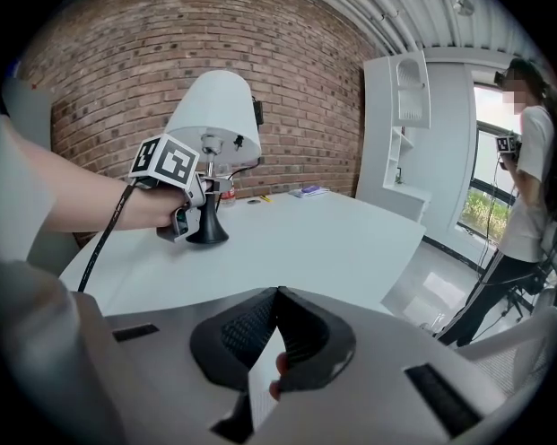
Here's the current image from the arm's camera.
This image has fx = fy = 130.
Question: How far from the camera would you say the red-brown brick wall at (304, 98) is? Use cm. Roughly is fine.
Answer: That's 65 centimetres.

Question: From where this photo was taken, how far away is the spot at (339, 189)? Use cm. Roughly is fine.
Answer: Its depth is about 114 centimetres.

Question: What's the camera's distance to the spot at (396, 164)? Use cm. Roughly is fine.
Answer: 98 centimetres or so.

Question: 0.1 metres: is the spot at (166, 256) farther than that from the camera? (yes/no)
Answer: yes

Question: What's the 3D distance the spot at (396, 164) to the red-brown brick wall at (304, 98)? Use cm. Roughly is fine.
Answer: I get 104 centimetres.

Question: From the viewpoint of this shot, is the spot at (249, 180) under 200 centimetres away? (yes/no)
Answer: yes

